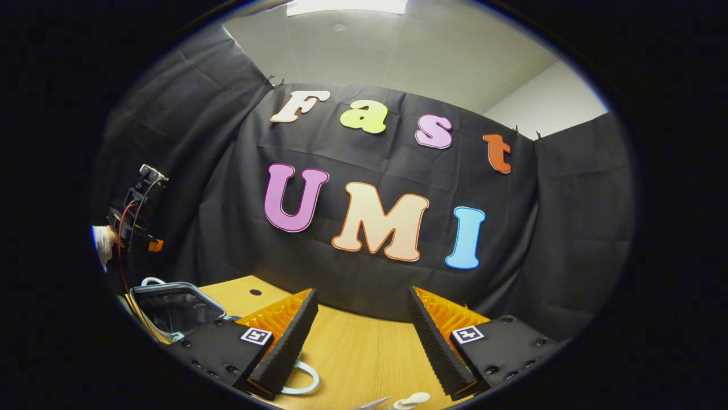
**Question:** Measure the spot at (x=509, y=249) to the spot at (x=415, y=221), straight line. [inches]
**Answer:** 21.4 in.

**Question:** Need depth of the spot at (x=464, y=291) from the camera. [inches]
**Answer:** 26.1 in.

**Question:** Which of these two is further from the camera: the spot at (x=253, y=307), the spot at (x=430, y=165)?
**Answer:** The spot at (x=430, y=165).

**Question:** The spot at (x=415, y=221): less than 10 in from camera?
**Answer:** No.

**Question:** Distance, the spot at (x=253, y=307) to the spot at (x=269, y=147) (inches)?
**Answer:** 32.7 in.

**Question:** What's the distance from my viewpoint to the spot at (x=269, y=147) (inches)?
**Answer:** 30.6 in.

**Question:** How far is the spot at (x=430, y=165) to the spot at (x=457, y=211) (inches)?
**Answer:** 10.5 in.

**Question:** Depth reading at the spot at (x=509, y=249) (inches)?
**Answer:** 26.6 in.

